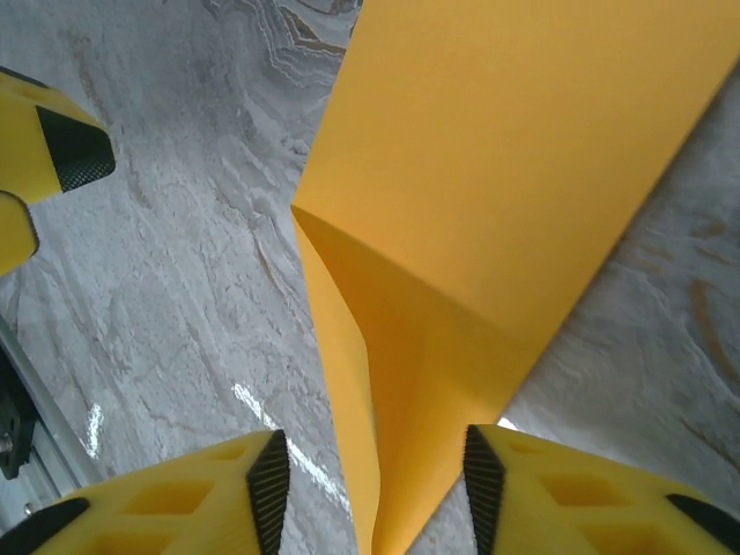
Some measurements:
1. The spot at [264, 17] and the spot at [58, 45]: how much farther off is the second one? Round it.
About 10 centimeters.
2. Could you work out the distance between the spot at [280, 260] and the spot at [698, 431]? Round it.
I'd say 13 centimeters.
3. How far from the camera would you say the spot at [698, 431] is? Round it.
9 centimeters.
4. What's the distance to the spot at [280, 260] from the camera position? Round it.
Roughly 16 centimeters from the viewpoint.
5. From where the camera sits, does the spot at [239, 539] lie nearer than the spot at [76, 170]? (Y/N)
Y
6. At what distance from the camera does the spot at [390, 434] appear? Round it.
About 14 centimeters from the camera.
